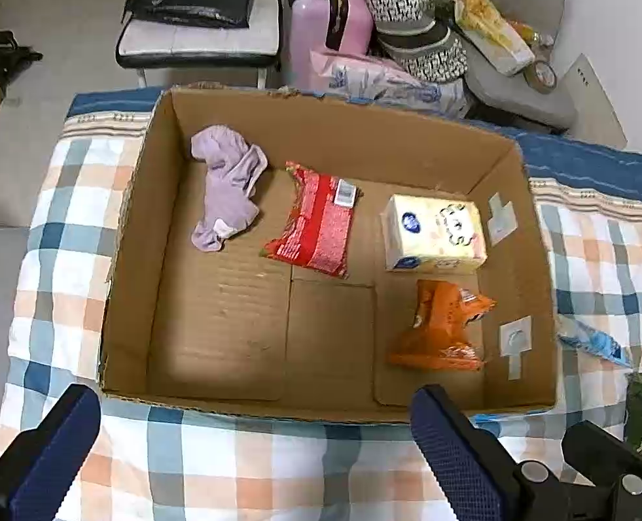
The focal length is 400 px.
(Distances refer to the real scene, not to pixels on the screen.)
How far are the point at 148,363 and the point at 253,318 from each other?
3.95 inches

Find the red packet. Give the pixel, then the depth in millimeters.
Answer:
(316, 227), 356 millimeters

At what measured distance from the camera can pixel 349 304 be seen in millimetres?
369

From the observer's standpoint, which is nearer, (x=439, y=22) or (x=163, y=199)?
(x=163, y=199)

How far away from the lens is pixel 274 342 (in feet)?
1.12

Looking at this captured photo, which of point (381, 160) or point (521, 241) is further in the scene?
point (381, 160)

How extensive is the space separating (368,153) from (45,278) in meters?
0.34

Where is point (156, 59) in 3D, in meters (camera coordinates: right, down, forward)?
(-0.392, -0.512, 0.856)

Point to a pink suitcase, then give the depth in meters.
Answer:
(326, 18), 0.930 meters

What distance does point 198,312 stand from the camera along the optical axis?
33.7 cm

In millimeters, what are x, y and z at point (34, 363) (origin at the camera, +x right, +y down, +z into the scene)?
(-267, 98, 299)

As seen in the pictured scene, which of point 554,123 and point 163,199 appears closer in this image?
point 163,199

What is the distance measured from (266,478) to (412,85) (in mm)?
1049

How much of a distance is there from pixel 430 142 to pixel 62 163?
39.0 cm

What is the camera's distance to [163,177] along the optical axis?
0.32 metres

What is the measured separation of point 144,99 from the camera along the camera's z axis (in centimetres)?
41.5

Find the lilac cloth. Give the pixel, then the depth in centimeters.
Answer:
(228,195), 33.2 centimeters

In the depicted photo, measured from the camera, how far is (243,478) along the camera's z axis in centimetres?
28.5

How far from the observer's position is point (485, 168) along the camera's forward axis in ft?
1.29

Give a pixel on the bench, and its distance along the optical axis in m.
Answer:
[250, 515], 0.279 m

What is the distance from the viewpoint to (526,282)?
32.7 cm

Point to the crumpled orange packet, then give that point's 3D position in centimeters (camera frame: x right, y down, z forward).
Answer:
(437, 329), at (9.7, 5.5, 31.8)

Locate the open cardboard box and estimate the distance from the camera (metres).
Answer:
[146,234], 0.295 metres
